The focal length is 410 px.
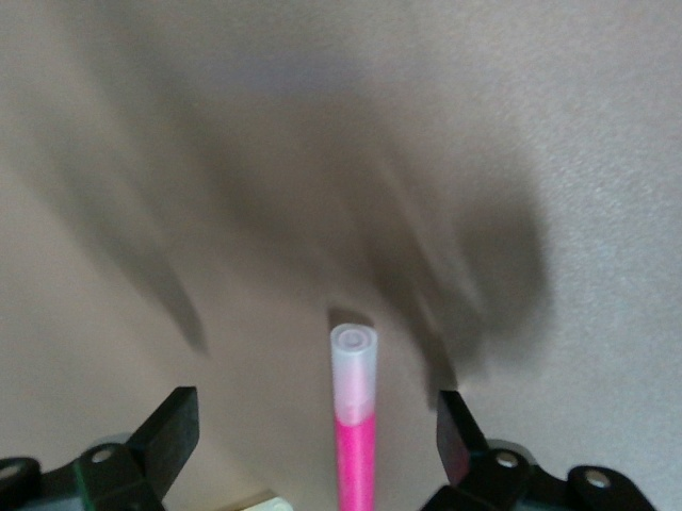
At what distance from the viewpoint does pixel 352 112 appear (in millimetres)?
105

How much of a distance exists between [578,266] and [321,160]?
75 mm

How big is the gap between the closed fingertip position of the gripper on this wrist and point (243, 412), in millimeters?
40

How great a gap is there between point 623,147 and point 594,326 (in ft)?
0.170

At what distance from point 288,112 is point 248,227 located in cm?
4.0

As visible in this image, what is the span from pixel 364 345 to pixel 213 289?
0.058m

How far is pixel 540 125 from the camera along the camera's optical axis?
0.313ft

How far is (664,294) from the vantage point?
0.108 metres

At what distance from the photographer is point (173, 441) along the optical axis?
0.131 meters

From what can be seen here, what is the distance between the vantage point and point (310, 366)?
15.7 centimetres

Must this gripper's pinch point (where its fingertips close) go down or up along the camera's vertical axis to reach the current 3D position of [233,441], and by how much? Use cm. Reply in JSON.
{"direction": "down", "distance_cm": 2.5}

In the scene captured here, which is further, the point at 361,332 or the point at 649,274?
the point at 361,332

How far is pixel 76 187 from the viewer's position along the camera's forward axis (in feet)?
0.463

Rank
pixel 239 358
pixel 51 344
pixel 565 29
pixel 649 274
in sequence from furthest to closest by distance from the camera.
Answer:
pixel 51 344 → pixel 239 358 → pixel 649 274 → pixel 565 29

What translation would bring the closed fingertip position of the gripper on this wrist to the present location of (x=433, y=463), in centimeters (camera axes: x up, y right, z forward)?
(-2.1, 4.7, 0.4)

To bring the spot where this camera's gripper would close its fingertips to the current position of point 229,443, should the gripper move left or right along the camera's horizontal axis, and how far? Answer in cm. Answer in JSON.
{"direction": "left", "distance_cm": 4.5}

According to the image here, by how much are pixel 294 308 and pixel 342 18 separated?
8.9cm

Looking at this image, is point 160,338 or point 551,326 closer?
point 551,326

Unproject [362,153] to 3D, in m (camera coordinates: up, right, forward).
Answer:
(0.028, 0.005, 0.110)

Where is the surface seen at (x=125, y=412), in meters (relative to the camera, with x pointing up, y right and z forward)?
(-0.078, -0.112, 0.210)

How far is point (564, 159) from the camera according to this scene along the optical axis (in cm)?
9.8

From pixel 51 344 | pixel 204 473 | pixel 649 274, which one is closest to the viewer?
pixel 649 274

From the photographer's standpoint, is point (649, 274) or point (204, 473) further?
point (204, 473)

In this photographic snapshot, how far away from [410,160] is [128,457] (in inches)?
4.24

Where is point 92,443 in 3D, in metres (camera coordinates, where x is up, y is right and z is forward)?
(-0.106, -0.145, 0.236)

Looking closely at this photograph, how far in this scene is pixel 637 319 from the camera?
0.114 m

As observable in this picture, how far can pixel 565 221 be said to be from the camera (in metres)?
0.106
